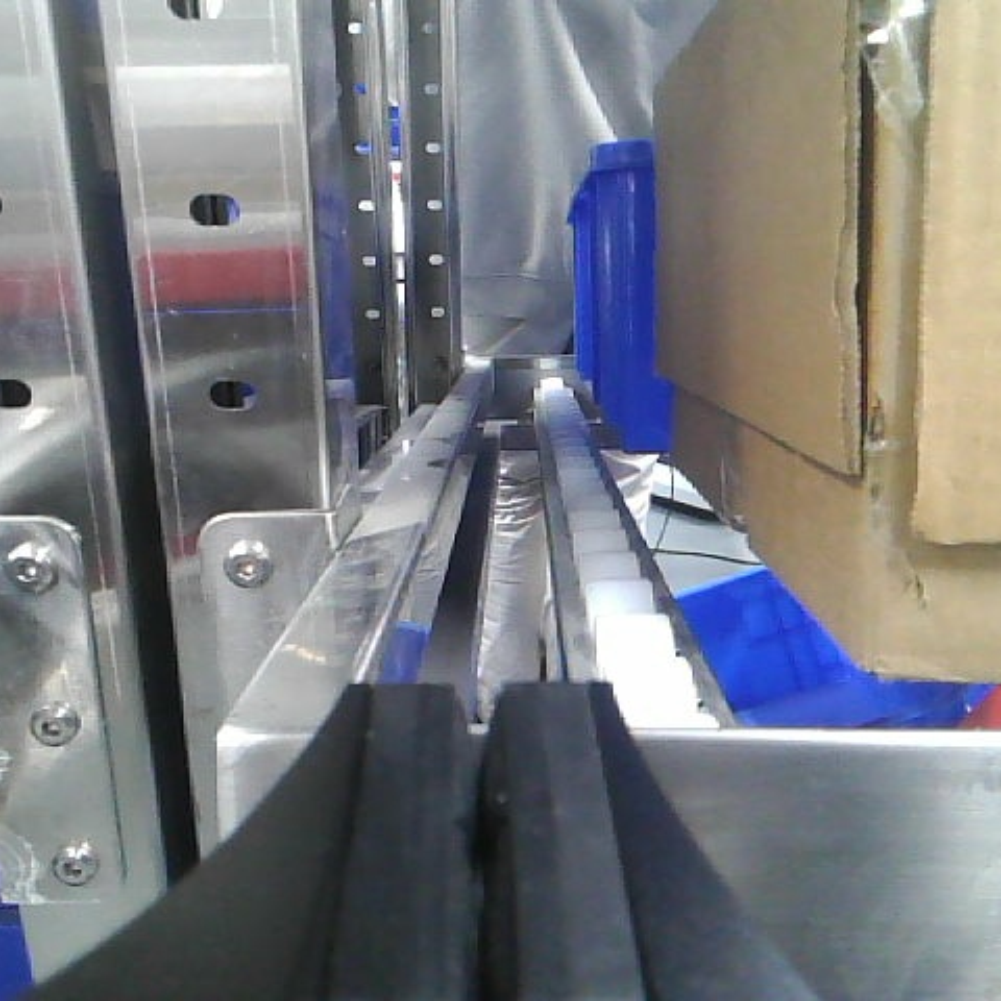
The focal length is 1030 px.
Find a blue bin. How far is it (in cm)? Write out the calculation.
Pixel: (612, 217)
Opposite edges: (605, 144), (630, 450)
Apparent size = √((630 - 605)² + (450 - 144)²) = 307 px
Real size ≈ 18.3 cm
Distance from the camera = focal length × real size / apparent size = 1030 × 18.3 / 307 = 61.4 cm
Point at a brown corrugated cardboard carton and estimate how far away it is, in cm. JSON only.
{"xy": [908, 245], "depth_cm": 23.0}
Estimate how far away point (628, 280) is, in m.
0.600
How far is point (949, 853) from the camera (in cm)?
17.8
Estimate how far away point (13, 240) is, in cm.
25.6
